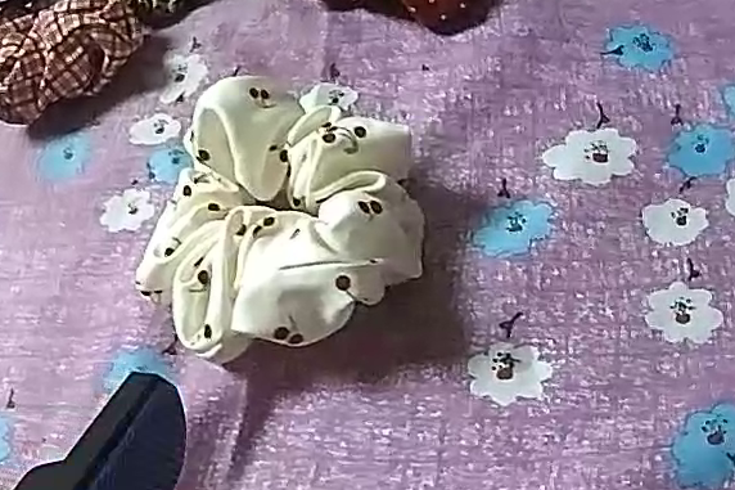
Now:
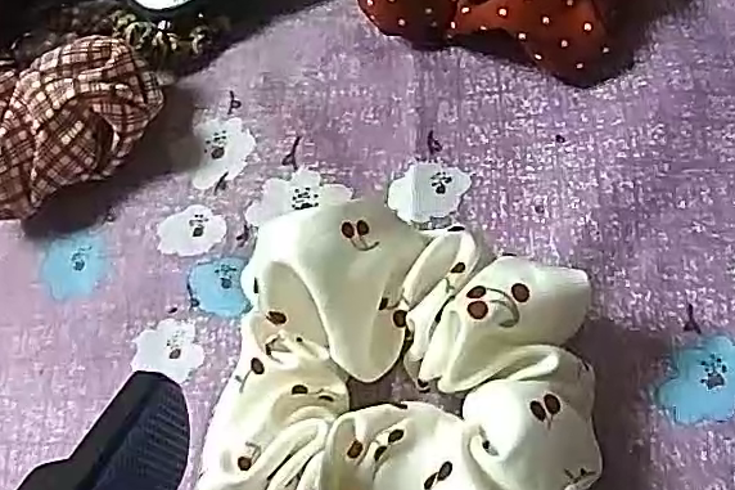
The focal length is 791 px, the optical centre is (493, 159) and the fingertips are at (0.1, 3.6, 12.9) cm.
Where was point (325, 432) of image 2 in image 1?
[225, 223]
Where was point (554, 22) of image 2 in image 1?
out of view
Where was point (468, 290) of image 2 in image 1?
[326, 130]
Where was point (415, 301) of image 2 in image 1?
[294, 143]
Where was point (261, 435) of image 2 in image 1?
[183, 232]
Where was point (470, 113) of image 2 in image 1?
[364, 52]
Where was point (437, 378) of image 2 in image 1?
[304, 194]
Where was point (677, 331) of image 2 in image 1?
[493, 196]
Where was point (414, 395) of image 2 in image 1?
[289, 207]
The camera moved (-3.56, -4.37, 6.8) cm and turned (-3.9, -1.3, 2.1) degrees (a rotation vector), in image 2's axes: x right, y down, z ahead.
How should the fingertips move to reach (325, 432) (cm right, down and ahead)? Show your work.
Match in image 1: (225, 223)
Lens distortion: significant, but it mostly cancels in the depth
Without the rotation = (225, 223) rotated by (3.9, 1.3, -2.1) degrees = (247, 178)
Shift in y = 178 - 432 = -254 px
Pixels from centre = 178 - 159 = 19 px
Depth = (focal length * move down - pixels from centre * move ahead) / shift = (791 * (-4.37) - 19 * 6.8) / (-254) = (-3456.67 - 129.2) / (-254) = -3585.87 / (-254) = 14.1 cm
Right of the camera ≈ -3.2 cm
Down from the camera ≈ 5.2 cm
From the fingertips = (right, down, depth) - fingertips = (-3.2, 5.2, 14.1) - (0.1, 3.6, 12.9) = (-3.3, 1.6, 1.2) cm
Would closing now pinch that exact spot? maybe
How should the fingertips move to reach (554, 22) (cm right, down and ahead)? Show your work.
Match in image 1: out of view, so can't triangulate
Estimated depth ≈ 19.8 cm
Right of the camera = (x - centre x) * depth / focal length = (554 - 493) * 19.8 / 791 = 1.5 cm
Down from the camera = (y - centre y) * depth / focal length = (22 - 159) * 19.8 / 791 = -3.4 cm
From the fingertips = (right, down, depth) - fingertips = (1.5, -3.4, 19.8) - (0.1, 3.6, 12.9) = (1.4, -7.0, 6.9) cm
Would closing now pinch that exact spot? no
